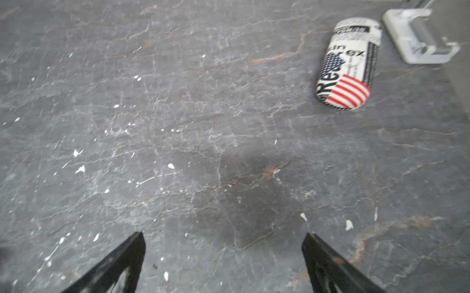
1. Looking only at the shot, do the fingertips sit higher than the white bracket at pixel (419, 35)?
No.
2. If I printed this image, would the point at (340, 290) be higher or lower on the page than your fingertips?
Lower.
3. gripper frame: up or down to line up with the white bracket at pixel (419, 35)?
Up.
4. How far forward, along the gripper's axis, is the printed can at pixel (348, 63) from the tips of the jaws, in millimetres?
180 millimetres.
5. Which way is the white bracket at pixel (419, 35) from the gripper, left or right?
Right.
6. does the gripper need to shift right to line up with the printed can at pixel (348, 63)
Yes.
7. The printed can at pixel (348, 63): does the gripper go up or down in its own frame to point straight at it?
Up.
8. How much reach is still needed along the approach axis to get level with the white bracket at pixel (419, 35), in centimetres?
23.6 centimetres.
